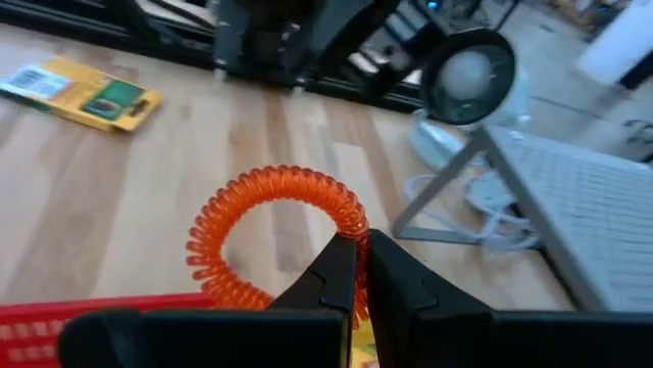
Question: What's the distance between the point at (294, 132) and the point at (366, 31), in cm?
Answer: 26.1cm

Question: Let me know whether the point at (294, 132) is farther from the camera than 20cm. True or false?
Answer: true

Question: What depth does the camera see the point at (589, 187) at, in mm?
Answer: 255mm

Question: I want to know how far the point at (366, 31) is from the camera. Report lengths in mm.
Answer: 165mm

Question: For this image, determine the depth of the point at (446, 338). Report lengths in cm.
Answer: 4.7cm

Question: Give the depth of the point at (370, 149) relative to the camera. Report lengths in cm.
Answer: 45.4cm

